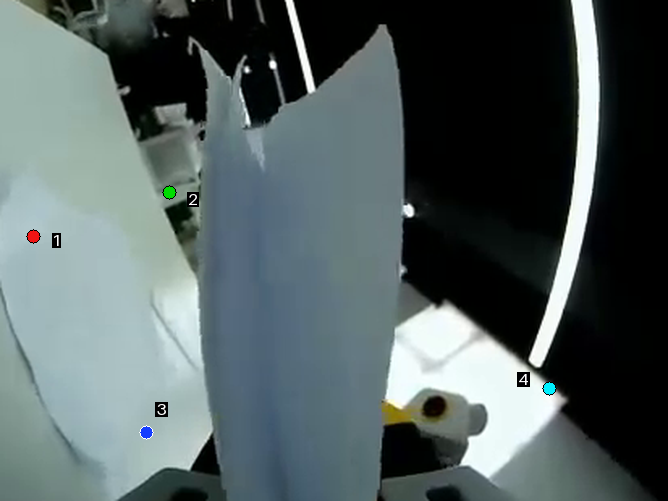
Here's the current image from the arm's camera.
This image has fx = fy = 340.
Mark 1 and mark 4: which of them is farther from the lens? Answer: mark 4
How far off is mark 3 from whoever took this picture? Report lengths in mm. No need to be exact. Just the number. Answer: 234
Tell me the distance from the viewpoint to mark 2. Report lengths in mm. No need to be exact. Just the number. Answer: 2829
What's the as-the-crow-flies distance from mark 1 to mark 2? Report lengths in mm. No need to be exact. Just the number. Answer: 2993
